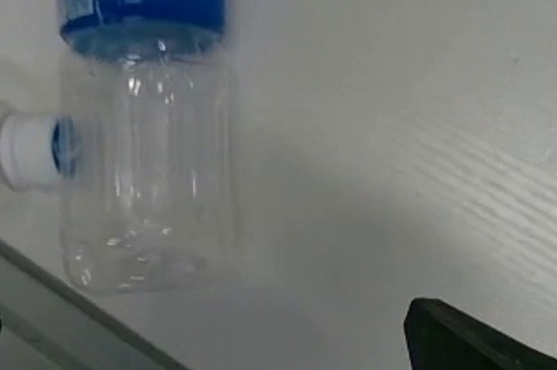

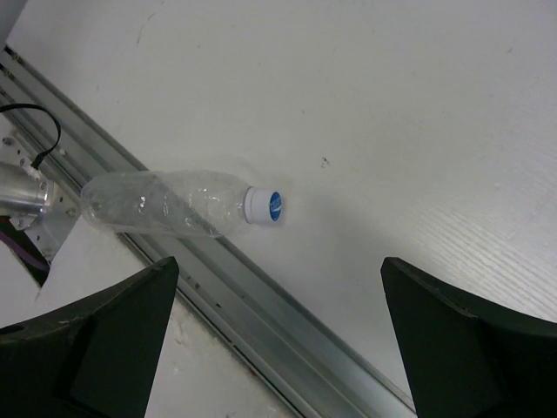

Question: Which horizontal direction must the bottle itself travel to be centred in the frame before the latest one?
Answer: right

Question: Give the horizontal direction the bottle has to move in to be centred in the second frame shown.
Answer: right

